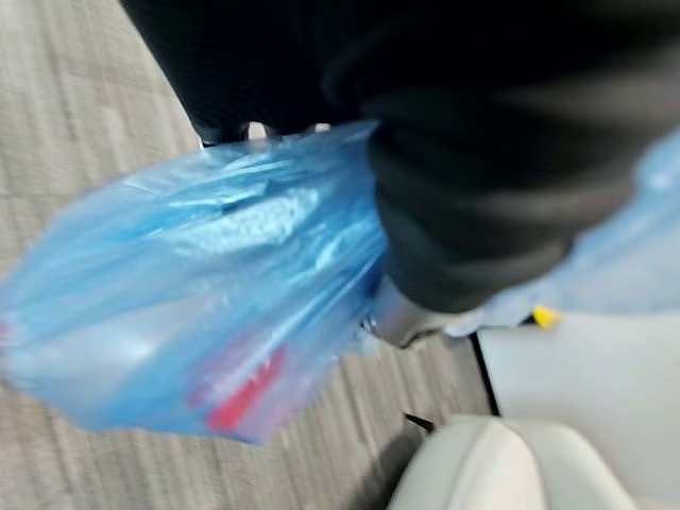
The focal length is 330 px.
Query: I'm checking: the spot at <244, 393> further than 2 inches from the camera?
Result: yes
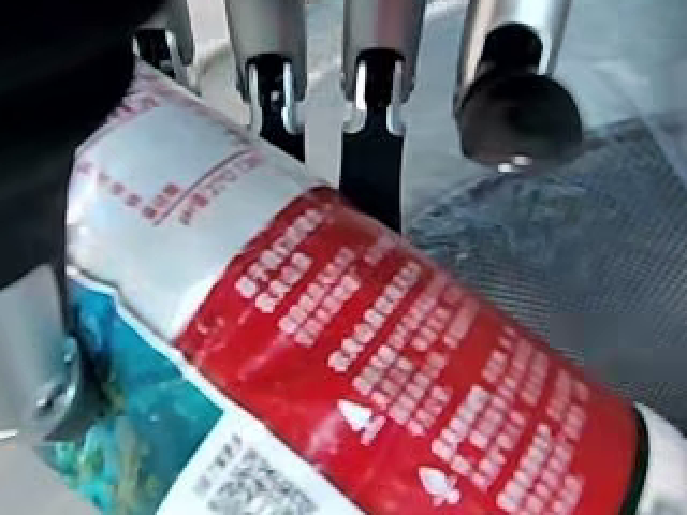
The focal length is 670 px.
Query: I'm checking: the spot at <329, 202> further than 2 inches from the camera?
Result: yes
